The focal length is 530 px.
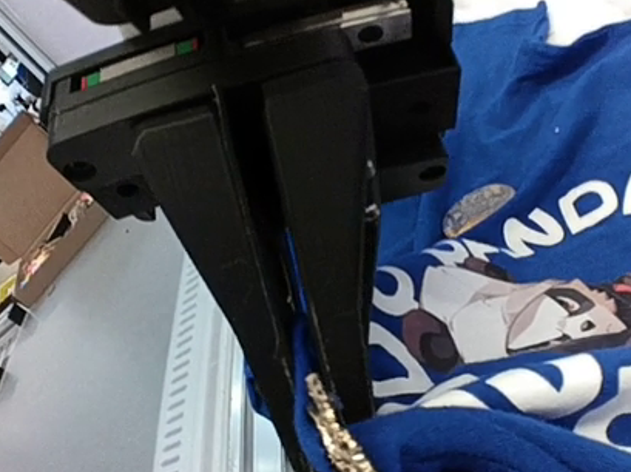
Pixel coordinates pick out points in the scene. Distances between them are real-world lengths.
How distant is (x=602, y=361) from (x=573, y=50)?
0.258 m

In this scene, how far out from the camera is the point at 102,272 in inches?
23.00

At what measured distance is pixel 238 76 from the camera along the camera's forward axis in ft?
0.341

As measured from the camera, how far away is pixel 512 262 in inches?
9.35

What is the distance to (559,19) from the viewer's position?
1.121 ft

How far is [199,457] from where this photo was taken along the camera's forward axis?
11.49 inches

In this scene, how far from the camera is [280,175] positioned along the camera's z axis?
0.099 meters

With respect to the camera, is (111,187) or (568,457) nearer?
(568,457)

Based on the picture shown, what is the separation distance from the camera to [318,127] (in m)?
0.100

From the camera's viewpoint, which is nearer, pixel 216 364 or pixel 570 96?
pixel 570 96

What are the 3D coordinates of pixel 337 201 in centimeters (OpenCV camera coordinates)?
(0.4, -0.6, 9.8)

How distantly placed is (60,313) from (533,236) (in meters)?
0.558

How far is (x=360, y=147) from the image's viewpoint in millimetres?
99

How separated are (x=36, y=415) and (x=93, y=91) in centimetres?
48.5

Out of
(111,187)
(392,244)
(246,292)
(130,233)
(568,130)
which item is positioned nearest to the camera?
(246,292)

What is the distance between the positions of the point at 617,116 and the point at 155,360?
14.09 inches

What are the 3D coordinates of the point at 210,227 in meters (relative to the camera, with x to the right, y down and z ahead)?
(-0.020, -0.002, 0.099)

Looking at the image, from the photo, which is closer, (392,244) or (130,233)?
(392,244)

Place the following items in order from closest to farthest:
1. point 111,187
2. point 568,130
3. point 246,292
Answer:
point 246,292 < point 111,187 < point 568,130

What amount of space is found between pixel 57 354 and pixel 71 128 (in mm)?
504

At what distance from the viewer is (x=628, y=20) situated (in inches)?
11.07

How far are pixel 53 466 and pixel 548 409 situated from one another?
1.443 ft

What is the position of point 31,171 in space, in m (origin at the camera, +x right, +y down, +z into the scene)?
(-0.440, -0.097, 0.741)
